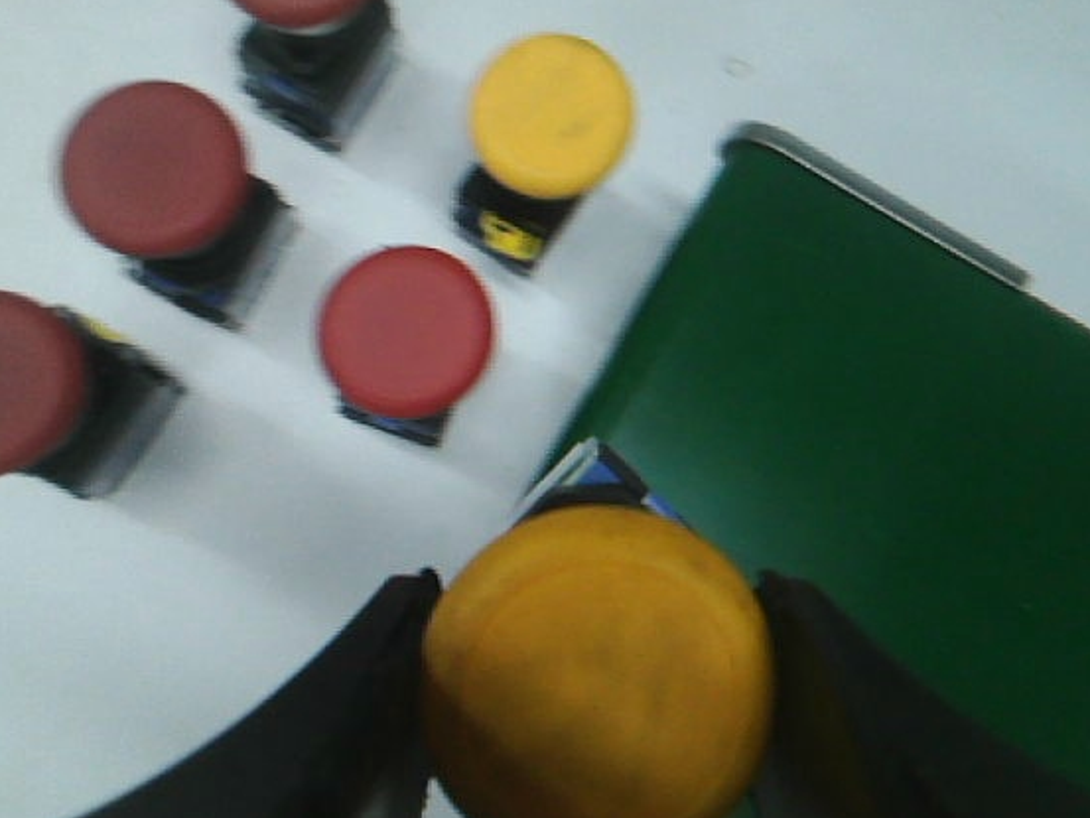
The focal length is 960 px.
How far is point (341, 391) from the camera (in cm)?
20.5
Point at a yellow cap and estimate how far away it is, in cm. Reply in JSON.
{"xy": [550, 105], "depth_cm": 21.6}
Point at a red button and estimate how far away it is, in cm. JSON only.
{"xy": [407, 316], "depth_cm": 20.5}
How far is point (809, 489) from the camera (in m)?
0.22
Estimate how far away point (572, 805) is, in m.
0.10
